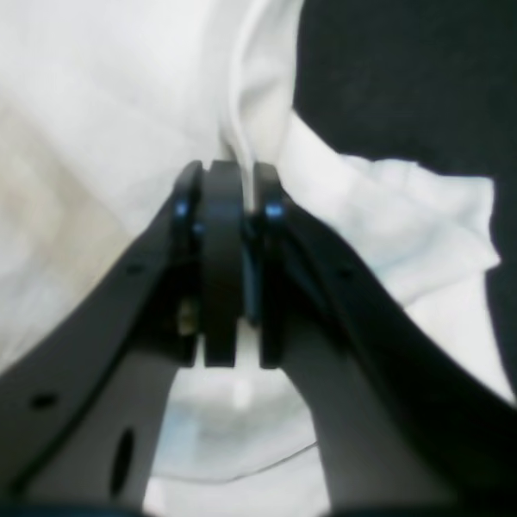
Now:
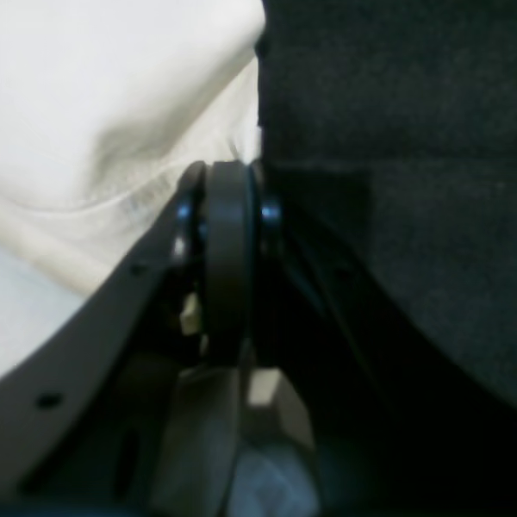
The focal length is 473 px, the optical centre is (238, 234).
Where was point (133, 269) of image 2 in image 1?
on the gripper
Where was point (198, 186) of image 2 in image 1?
on the gripper
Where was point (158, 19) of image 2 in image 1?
out of view
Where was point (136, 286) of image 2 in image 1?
on the gripper
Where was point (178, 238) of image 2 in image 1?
on the gripper
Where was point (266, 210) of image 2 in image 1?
on the gripper
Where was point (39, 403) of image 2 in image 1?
on the gripper
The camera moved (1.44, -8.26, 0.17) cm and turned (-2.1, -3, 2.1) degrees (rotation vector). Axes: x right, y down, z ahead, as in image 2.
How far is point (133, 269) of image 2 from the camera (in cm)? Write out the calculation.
Same point in image 1: it moves with the camera, so can't triangulate
Estimated depth ≈ 8.5 cm
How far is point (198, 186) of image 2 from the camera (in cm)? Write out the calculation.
Same point in image 1: it moves with the camera, so can't triangulate
Estimated depth ≈ 10.3 cm
